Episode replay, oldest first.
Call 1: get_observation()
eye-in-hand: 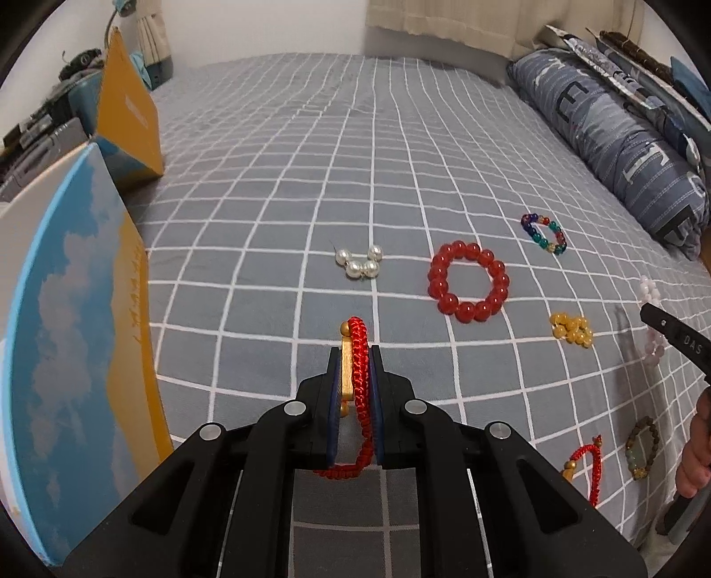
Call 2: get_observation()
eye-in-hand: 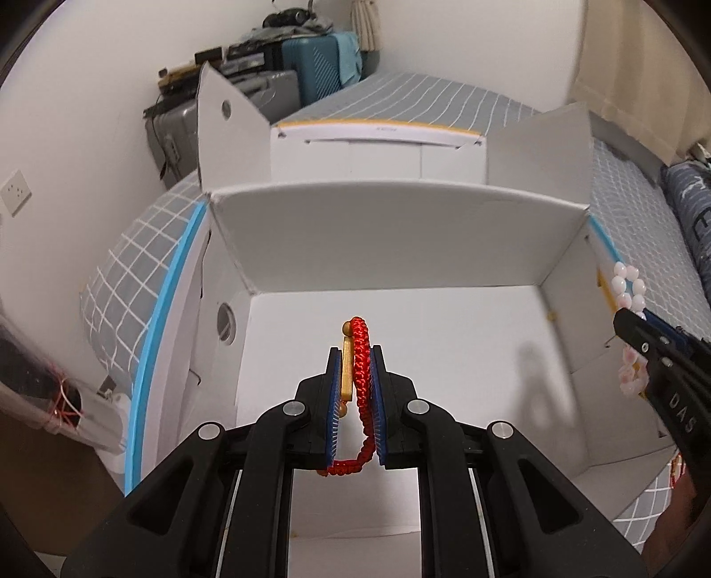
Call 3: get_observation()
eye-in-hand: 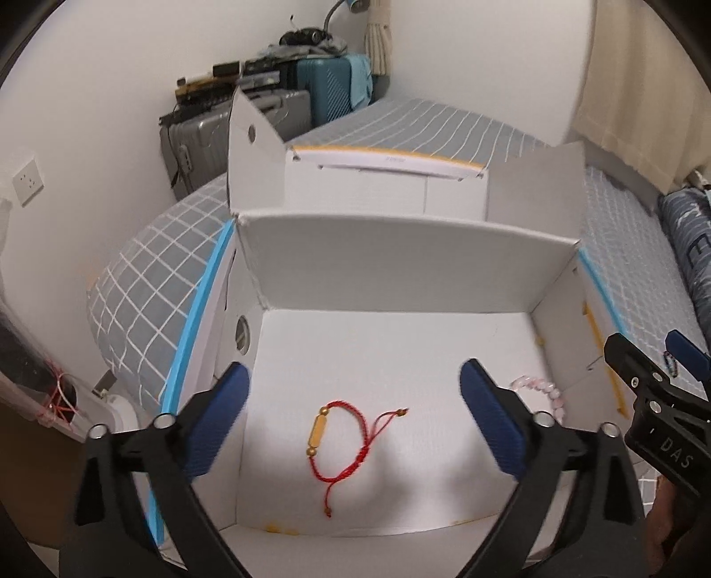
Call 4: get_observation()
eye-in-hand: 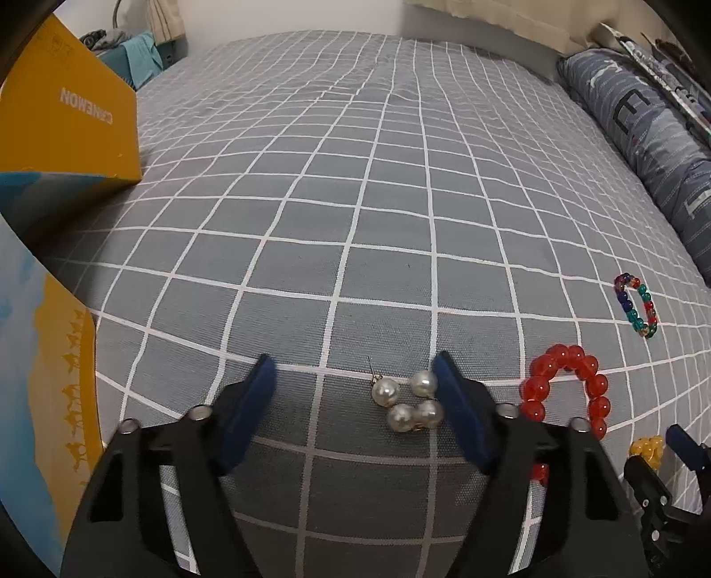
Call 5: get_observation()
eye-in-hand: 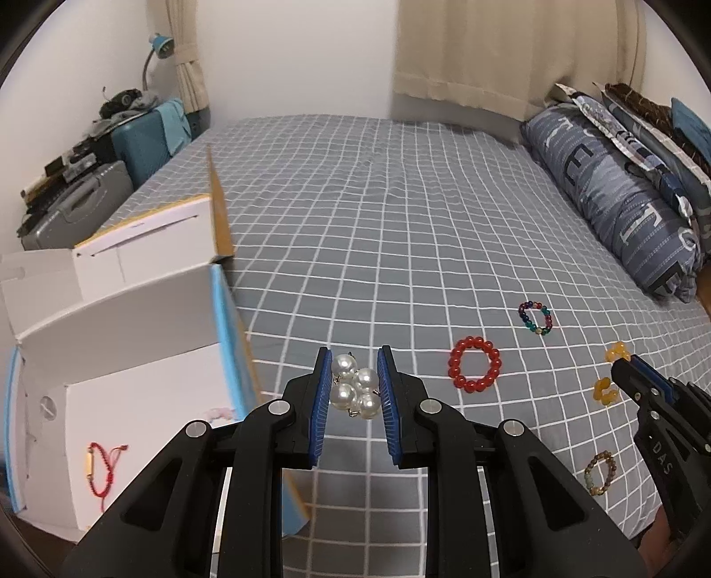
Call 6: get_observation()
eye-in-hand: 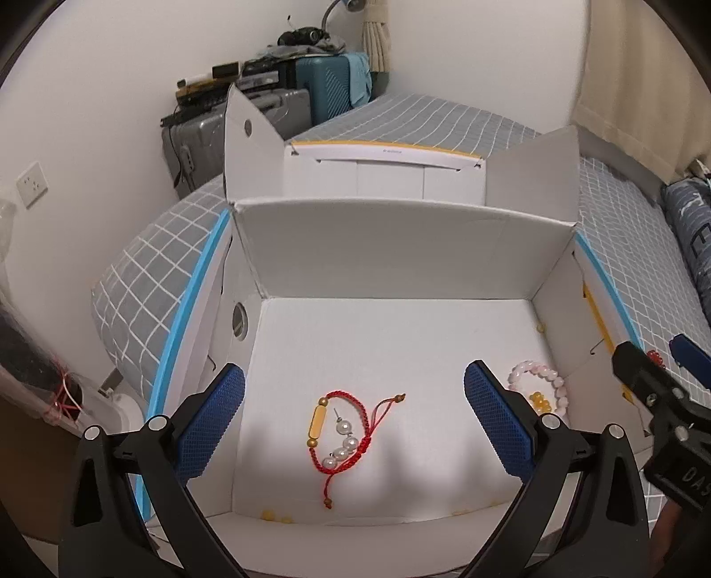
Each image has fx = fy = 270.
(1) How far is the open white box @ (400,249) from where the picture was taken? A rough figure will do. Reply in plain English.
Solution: Roughly 237 millimeters.
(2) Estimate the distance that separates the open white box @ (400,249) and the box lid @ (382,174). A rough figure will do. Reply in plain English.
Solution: My estimate is 225 millimeters.
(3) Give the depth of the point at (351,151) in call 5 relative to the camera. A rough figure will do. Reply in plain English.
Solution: Estimated at 790 millimeters.
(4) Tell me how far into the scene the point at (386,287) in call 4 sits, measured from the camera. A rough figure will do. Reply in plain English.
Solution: I'd estimate 139 millimeters.
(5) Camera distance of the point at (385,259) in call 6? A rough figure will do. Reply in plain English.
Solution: About 246 millimeters from the camera.
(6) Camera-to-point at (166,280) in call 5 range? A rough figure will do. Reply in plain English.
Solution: I'd say 213 millimeters.
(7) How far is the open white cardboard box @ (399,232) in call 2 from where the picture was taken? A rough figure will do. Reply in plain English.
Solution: It's roughly 206 millimeters from the lens.
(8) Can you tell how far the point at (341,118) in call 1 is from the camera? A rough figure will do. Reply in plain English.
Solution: Roughly 422 millimeters.
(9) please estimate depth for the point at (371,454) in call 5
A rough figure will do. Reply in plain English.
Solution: 230 millimeters or so.
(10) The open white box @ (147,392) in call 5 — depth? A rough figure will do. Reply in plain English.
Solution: Its depth is about 244 millimeters.
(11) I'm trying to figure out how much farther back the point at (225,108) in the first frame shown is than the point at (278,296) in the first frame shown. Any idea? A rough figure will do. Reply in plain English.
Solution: 300 millimeters behind.
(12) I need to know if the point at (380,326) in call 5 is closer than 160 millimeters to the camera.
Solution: No
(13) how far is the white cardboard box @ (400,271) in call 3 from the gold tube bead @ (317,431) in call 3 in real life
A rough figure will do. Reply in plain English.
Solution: Approximately 156 millimeters.
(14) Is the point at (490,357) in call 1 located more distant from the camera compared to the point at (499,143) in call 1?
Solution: No
